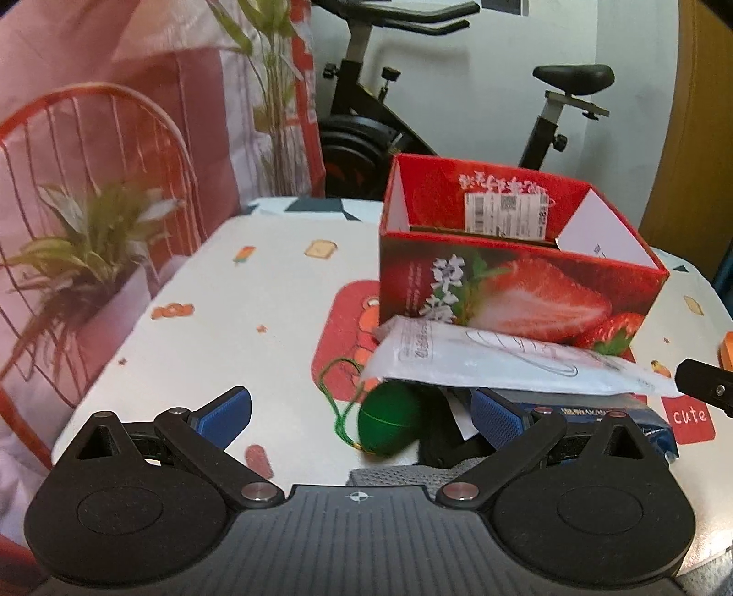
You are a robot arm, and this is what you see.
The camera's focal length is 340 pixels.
- Quick one: depth of the exercise bike at (388, 116) in millimetres?
- 885 millimetres
- Who is nearer to the camera, the white pouch at (504, 362) or the strawberry box at (513, 294)?
- the white pouch
- What depth would a depth sensor at the camera report for the counter at (257, 294) in millimetres?
- 425 millimetres
- I want to know how far the strawberry box at (513, 294) is from the exercise bike at (388, 116). (Unit: millimetres)
- 804 millimetres
- Under 120 millimetres from the camera, the spot at (526, 469)? Yes or no?
- yes
- How far do you reckon the white pouch at (504, 362) is from the counter at (257, 294) in millimetres?
- 313 millimetres
